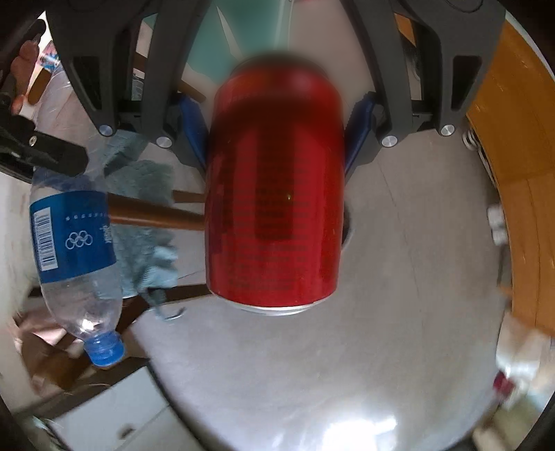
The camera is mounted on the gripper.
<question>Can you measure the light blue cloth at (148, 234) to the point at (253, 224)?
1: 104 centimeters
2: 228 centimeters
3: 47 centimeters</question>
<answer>3</answer>
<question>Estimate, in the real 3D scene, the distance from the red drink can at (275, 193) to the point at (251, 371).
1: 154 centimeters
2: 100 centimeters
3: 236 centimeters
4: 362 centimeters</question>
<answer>2</answer>
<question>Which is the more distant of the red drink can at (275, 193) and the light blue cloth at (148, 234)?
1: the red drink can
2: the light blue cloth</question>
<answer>2</answer>
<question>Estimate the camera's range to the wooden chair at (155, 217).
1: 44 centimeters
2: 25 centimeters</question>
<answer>1</answer>
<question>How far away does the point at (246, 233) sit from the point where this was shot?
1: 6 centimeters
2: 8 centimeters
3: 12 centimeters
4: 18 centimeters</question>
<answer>2</answer>
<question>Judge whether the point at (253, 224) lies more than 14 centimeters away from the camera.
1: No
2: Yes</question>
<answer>1</answer>
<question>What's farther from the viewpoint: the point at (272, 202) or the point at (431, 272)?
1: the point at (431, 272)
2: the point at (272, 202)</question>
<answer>1</answer>
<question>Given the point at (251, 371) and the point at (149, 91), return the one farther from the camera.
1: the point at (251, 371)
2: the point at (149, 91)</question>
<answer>1</answer>
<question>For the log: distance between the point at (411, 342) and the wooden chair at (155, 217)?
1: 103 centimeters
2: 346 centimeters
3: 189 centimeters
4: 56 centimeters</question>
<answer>1</answer>
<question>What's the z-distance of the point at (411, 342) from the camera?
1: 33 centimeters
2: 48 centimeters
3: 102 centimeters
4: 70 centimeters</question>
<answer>4</answer>
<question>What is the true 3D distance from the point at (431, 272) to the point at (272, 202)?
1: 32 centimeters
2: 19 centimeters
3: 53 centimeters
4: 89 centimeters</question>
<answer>4</answer>
